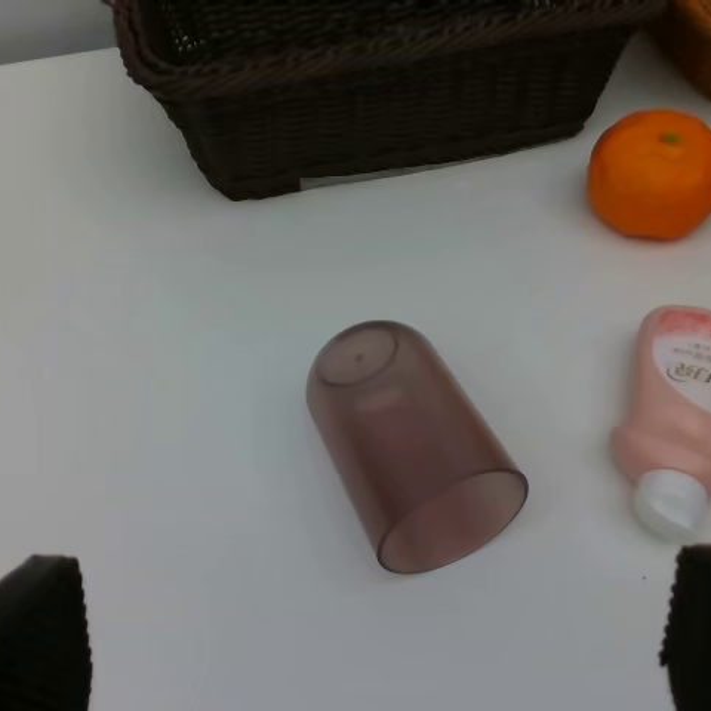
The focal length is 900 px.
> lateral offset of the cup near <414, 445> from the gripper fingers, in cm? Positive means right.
+2
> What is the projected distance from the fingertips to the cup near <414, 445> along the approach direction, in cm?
19
